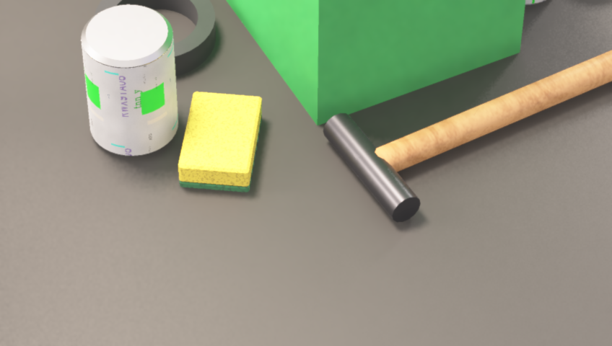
- How much distance separates the camera from the hammer at pixel x=452, y=132?
- 1.70 metres
- How far is the sponge at pixel x=220, y=142 from where the picture was taken?
- 1.69 metres
- Estimate the distance from the camera to the can at pixel x=130, y=80.
- 1.65 metres
